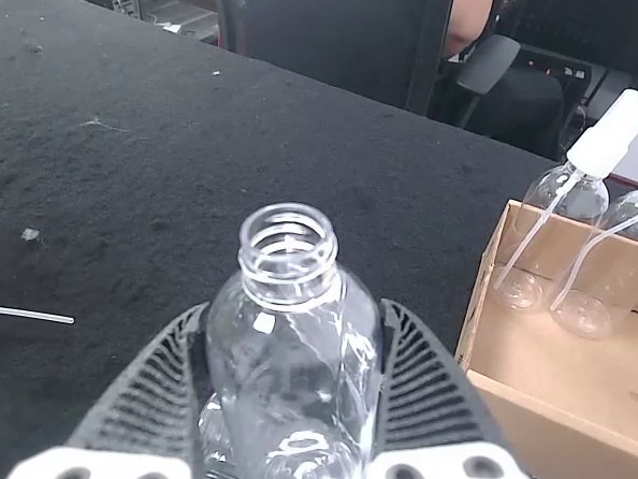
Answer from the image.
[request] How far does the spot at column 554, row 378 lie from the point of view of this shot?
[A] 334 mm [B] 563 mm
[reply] A
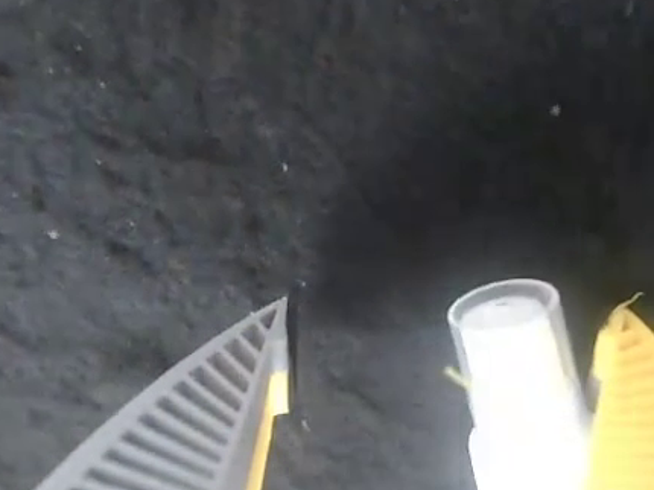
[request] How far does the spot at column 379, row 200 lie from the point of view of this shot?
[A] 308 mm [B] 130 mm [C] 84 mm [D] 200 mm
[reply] B
